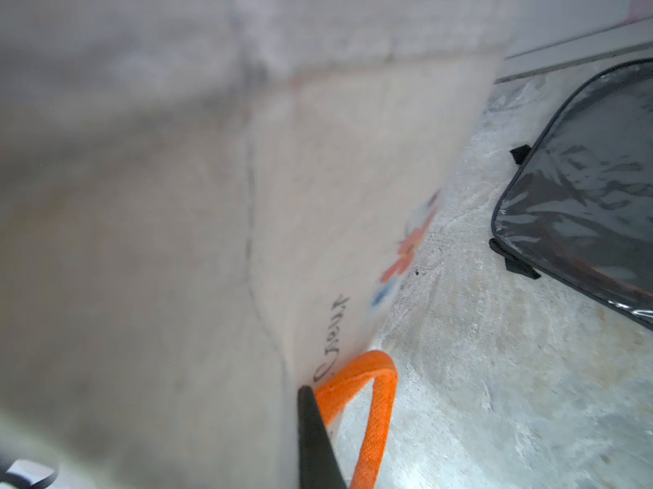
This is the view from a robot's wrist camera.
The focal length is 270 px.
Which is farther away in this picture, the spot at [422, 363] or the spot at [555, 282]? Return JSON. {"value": "spot at [422, 363]"}
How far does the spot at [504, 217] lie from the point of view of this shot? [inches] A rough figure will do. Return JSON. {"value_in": 12}
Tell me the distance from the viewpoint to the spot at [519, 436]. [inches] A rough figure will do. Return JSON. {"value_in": 10}
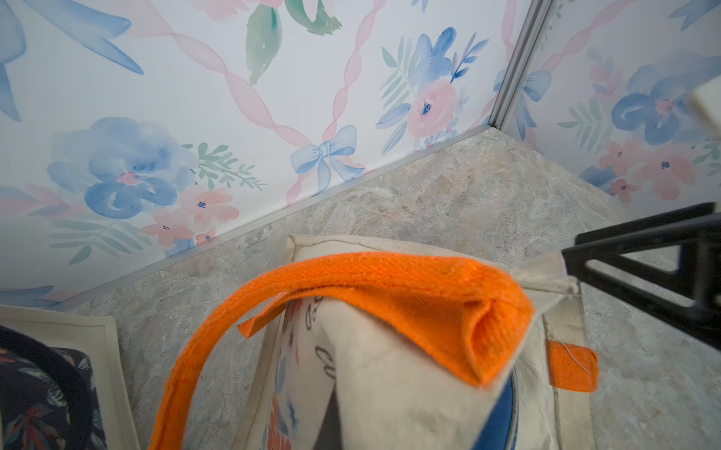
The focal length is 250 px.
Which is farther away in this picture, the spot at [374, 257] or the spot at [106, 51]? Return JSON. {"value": "spot at [106, 51]"}
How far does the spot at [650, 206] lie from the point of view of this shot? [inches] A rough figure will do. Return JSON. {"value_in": 20}
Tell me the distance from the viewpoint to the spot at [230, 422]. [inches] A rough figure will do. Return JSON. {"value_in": 12}
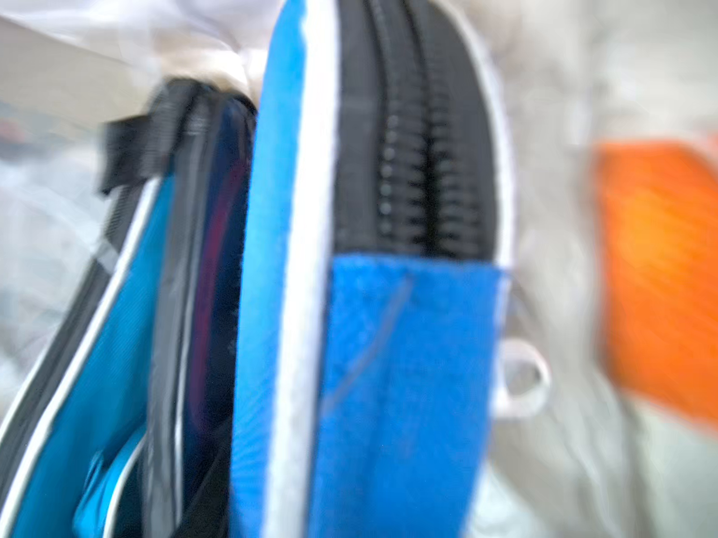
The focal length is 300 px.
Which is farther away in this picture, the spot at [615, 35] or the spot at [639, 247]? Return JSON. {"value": "spot at [615, 35]"}
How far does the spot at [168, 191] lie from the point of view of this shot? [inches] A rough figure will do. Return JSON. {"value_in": 3}
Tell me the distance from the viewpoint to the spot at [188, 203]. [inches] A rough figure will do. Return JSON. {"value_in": 3}
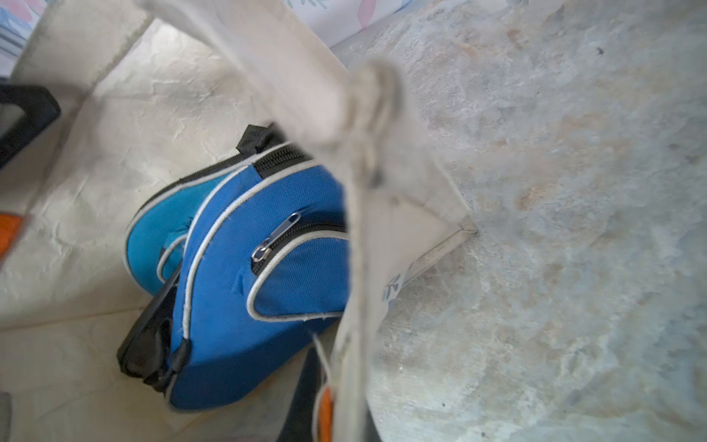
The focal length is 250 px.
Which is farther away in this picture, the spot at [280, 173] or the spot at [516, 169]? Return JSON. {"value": "spot at [516, 169]"}
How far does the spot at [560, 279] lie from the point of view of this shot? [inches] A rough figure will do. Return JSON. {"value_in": 8}
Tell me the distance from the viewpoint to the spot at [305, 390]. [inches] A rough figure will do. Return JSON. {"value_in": 3}
